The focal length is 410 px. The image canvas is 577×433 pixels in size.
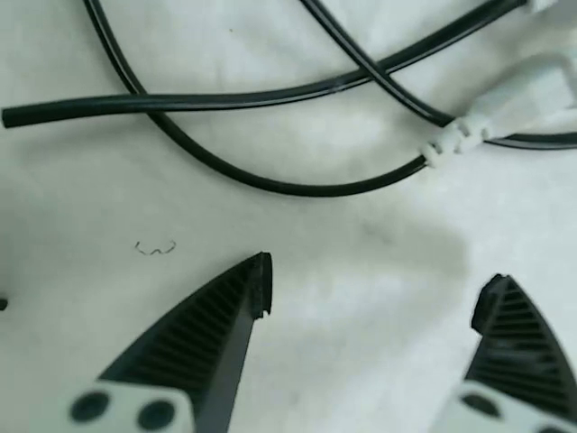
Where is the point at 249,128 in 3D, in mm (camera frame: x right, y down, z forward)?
(-13, -24, 112)

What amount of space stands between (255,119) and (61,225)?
0.213ft

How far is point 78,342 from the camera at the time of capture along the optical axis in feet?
0.423

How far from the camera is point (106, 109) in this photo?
9.3 cm

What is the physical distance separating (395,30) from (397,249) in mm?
61

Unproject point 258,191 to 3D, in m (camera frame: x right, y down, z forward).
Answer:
(-0.011, -0.007, 0.118)

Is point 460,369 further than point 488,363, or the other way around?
point 460,369

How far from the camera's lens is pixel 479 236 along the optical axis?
0.122 m

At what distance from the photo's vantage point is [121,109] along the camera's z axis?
0.095 m

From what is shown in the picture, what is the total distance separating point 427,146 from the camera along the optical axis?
0.101m

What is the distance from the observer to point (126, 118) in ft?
0.369

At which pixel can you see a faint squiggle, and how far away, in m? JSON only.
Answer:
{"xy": [156, 248], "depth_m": 0.121}

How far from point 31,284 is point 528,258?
5.96 inches

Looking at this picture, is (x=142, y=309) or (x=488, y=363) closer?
(x=488, y=363)

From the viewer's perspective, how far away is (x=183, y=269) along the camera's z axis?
0.404 feet

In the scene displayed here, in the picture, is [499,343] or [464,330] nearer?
[499,343]

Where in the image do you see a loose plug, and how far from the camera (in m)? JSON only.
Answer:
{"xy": [506, 99], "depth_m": 0.095}

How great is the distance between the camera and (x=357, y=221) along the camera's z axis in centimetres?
12.0
